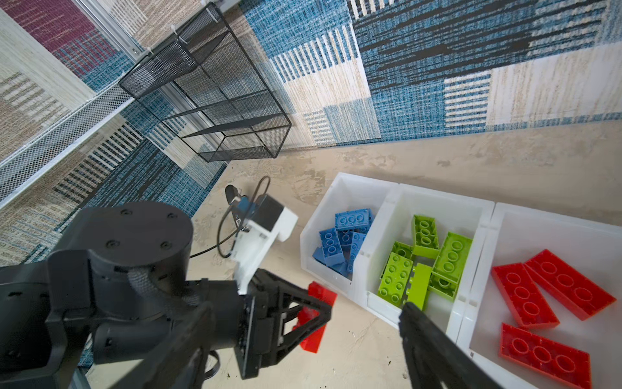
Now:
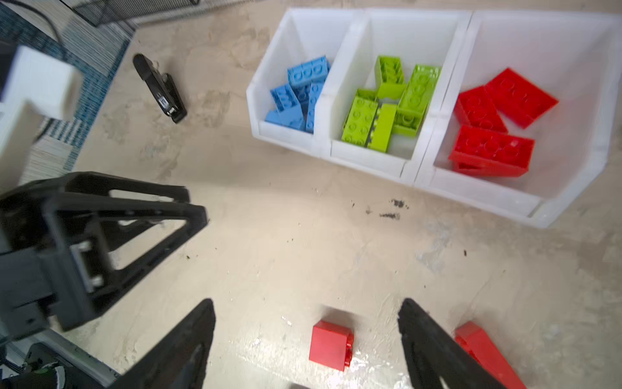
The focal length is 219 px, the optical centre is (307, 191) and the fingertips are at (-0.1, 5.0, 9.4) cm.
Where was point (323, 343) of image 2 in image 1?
out of view
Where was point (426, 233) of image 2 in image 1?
out of view
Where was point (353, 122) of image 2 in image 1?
[389, 276]
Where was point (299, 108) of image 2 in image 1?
[341, 254]
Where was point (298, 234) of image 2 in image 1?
[331, 382]
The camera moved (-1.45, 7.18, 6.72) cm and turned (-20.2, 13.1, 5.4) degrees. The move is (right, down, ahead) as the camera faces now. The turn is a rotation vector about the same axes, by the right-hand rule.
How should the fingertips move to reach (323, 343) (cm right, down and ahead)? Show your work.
Match in image 1: out of view, so can't triangulate
Depth ≈ 23.5 cm
Right of the camera ≈ 1.8 cm
Down from the camera ≈ 15.2 cm
Offset = (right, down, depth) - fingertips = (1.8, 15.2, 23.5) - (-0.1, 5.0, 9.4) = (1.9, 10.2, 14.1) cm
Between the fingers? no
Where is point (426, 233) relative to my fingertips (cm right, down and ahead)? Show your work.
Match in image 1: out of view, so can't triangulate
Depth ≈ 26.1 cm
Right of the camera ≈ 14.2 cm
Down from the camera ≈ 4.6 cm
Offset = (right, down, depth) - fingertips = (14.2, 4.6, 26.1) - (-0.1, 5.0, 9.4) = (14.3, -0.4, 16.7) cm
Between the fingers? no
